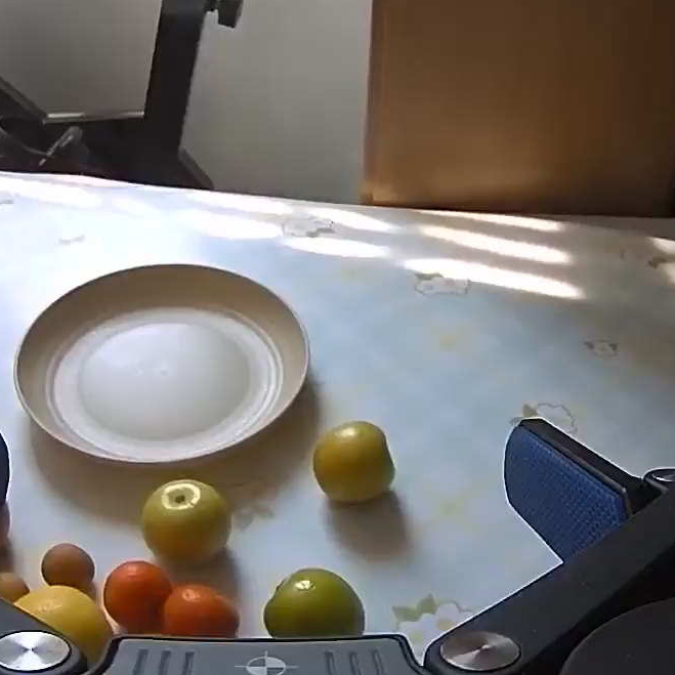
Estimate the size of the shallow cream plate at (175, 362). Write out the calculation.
Real size ≈ 19.8 cm
Opposite edges: (16, 363), (307, 363)
Apparent size = 307 - 16 = 291 px
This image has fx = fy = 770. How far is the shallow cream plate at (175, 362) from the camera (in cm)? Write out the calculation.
Depth = focal length · real size / apparent size = 770 · 19.8 / 291 = 52.4 cm
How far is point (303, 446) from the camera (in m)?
0.47
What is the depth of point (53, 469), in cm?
45.4
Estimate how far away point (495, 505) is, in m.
0.43
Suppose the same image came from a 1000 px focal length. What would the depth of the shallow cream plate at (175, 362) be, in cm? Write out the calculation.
Depth = focal length · real size / apparent size = 1000 · 19.8 / 291 = 68.0 cm
